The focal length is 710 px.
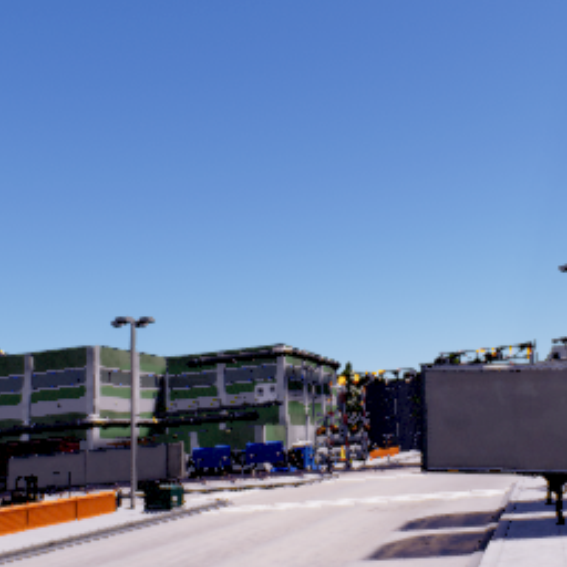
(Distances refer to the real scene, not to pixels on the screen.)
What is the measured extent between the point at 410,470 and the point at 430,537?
3935 cm

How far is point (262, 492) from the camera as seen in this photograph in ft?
153

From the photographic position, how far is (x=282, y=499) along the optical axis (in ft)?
129

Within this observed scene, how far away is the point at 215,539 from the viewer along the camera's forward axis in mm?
24149

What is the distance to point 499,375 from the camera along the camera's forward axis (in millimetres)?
18578

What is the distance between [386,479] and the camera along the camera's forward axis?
48832mm

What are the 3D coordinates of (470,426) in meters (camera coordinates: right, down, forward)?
(5.08, 3.77, 18.62)

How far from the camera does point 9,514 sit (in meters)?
30.6

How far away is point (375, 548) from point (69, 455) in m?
48.0

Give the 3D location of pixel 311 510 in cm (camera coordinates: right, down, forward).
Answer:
(142, 972, 3116)

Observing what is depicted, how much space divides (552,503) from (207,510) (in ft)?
61.5

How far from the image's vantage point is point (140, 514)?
34046 millimetres

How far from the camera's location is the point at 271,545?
69.5 ft

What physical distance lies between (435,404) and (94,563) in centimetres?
1068

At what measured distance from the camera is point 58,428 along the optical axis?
79122 mm

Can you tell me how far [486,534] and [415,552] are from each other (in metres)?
2.45

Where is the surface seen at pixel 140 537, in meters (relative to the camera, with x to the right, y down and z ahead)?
(-4.97, 9.17, 27.10)
